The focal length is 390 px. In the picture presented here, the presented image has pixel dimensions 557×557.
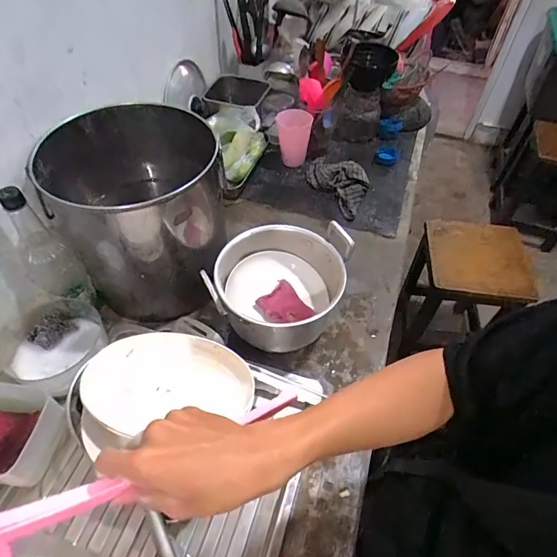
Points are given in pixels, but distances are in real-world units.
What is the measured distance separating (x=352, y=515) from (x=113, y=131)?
0.72m

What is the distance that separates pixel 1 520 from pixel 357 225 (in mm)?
758

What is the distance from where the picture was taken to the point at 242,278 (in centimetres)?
71.9

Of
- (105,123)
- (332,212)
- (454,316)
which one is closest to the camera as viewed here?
(105,123)

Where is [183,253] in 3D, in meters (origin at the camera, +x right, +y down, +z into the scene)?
(-0.157, -0.041, 0.652)

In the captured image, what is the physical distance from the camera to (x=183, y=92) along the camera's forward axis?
94.9 cm

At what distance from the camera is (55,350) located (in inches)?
25.73

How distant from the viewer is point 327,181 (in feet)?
3.07

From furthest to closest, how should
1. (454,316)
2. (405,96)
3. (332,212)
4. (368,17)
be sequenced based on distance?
(454,316), (368,17), (405,96), (332,212)

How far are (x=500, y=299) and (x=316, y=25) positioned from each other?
1077 mm

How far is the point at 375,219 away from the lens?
0.89 metres

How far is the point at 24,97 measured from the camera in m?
0.56

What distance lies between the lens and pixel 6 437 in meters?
0.56

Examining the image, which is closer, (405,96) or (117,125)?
(117,125)

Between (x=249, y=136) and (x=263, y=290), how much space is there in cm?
38.3

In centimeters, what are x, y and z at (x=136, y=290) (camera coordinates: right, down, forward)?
(-24.4, 2.0, 67.3)

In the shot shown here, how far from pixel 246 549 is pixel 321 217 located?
63.9cm

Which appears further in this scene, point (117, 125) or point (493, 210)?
point (493, 210)

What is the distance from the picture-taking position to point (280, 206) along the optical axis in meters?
0.93

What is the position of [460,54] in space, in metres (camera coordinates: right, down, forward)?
(1.103, -1.354, 2.376)

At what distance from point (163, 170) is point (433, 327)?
1218 millimetres

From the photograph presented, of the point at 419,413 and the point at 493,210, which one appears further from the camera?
the point at 493,210

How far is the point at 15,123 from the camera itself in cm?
54.9
